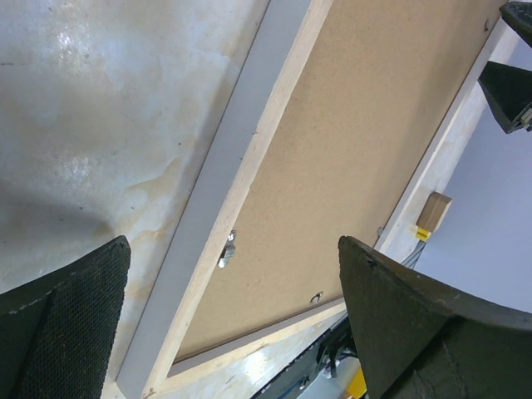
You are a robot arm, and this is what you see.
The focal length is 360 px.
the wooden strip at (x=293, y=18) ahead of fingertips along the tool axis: 0.07 metres
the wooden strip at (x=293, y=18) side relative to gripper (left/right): Right
